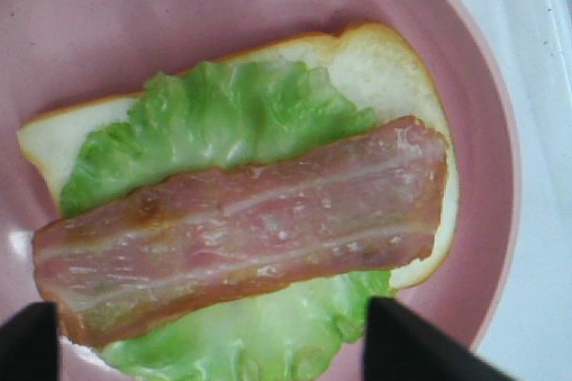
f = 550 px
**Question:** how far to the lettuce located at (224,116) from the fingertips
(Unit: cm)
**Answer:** 7.4

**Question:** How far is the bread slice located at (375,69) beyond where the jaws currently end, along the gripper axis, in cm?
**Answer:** 8.2

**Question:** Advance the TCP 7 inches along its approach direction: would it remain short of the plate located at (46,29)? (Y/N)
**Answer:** N

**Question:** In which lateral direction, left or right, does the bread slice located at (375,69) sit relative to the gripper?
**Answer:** right

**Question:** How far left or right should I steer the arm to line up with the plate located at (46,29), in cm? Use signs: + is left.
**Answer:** 5.0

